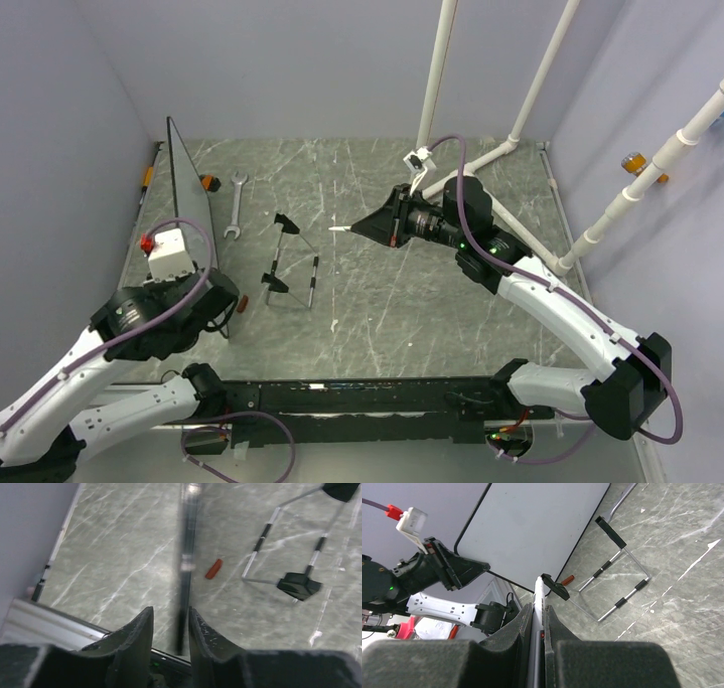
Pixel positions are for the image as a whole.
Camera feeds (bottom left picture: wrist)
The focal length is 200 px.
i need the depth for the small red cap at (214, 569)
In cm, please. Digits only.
35.9
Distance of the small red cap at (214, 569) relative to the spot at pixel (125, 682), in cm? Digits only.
31.1
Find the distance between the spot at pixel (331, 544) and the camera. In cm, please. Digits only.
36.3
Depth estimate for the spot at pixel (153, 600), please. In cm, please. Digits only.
36.6
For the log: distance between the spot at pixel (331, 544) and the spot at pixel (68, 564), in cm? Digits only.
49.4
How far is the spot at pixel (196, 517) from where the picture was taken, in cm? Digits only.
37.4
